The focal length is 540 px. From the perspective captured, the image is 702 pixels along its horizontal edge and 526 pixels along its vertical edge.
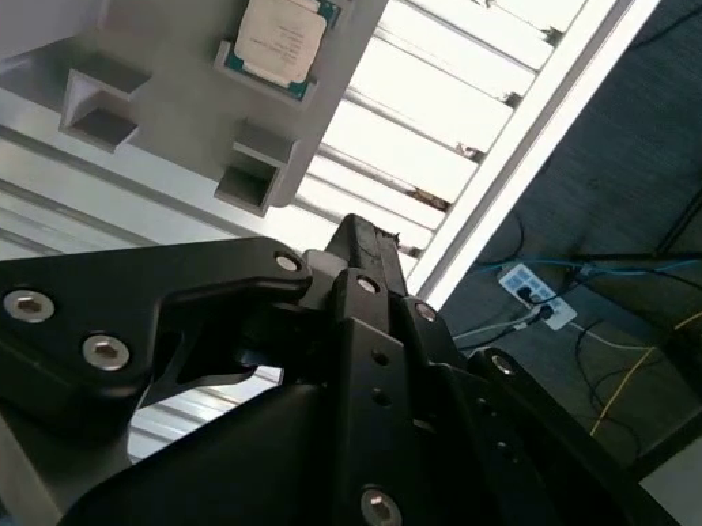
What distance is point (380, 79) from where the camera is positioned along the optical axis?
325 mm

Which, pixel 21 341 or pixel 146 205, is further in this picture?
pixel 146 205

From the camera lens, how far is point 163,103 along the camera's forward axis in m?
0.325

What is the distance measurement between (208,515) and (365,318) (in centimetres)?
5.4

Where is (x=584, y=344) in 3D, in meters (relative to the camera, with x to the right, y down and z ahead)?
(0.622, 0.219, 1.459)

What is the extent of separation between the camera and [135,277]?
0.085 m

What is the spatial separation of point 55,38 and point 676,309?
1.495 meters

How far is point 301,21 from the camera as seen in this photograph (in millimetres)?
289

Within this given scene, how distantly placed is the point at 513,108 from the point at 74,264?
0.307 metres

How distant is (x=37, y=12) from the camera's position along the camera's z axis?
0.227 m

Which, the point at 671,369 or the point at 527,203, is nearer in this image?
the point at 527,203

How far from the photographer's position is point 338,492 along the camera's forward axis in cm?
6.2

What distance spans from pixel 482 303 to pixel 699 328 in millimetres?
569

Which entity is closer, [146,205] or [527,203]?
[146,205]

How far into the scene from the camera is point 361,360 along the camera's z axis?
0.088 metres

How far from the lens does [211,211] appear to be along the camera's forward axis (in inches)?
14.53

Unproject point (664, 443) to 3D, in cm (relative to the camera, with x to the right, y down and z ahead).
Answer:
(95.1, 55.0, 165.5)

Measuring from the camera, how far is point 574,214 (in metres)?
1.260

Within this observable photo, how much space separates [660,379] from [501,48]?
149.9 centimetres

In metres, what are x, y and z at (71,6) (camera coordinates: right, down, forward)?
(-0.137, -0.126, 0.258)

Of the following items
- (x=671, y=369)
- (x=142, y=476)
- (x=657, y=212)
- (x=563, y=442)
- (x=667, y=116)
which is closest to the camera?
(x=142, y=476)

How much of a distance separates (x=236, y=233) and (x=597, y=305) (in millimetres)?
1204

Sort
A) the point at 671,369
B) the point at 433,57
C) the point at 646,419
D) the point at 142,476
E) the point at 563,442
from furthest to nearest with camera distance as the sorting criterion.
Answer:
the point at 646,419 → the point at 671,369 → the point at 433,57 → the point at 563,442 → the point at 142,476
